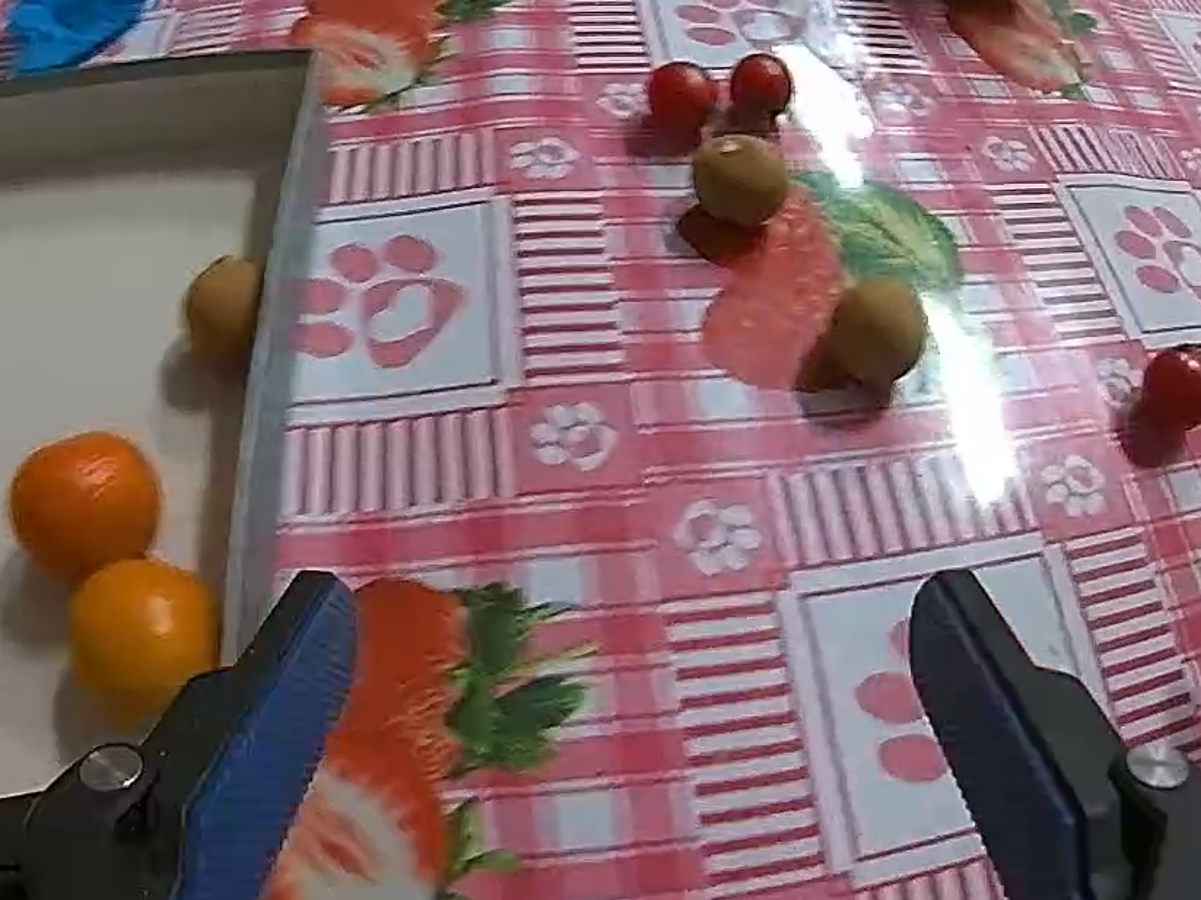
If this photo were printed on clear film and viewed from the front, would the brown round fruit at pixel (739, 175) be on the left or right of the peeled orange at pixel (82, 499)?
right
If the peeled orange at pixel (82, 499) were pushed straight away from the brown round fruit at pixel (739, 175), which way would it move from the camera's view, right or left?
left
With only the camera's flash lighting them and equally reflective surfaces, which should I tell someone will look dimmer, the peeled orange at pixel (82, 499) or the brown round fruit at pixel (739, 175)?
the brown round fruit
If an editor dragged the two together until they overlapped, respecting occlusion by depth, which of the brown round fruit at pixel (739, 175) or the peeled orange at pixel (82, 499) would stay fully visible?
the peeled orange
